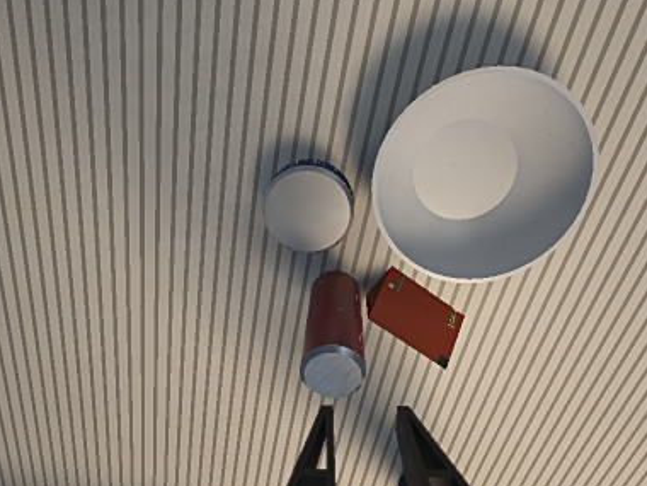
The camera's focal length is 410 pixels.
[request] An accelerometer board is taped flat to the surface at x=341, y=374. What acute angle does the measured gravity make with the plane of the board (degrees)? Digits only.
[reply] 90
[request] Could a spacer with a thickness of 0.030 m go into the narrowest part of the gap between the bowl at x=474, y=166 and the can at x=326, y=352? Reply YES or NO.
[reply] YES
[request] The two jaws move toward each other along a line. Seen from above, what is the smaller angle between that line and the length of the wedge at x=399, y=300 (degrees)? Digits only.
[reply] 36
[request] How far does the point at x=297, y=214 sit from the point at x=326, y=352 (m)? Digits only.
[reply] 0.128
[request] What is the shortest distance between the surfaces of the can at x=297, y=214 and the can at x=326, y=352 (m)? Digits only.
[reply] 0.034
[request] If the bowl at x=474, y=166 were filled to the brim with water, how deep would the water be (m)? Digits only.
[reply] 0.052
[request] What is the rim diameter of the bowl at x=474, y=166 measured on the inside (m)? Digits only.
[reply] 0.169
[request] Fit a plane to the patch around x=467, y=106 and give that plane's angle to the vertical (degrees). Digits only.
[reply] 51
